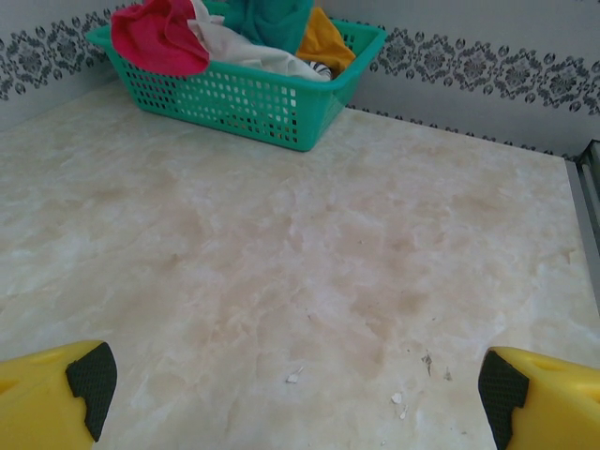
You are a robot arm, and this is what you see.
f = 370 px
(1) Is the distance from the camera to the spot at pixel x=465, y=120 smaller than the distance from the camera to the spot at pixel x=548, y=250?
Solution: No.
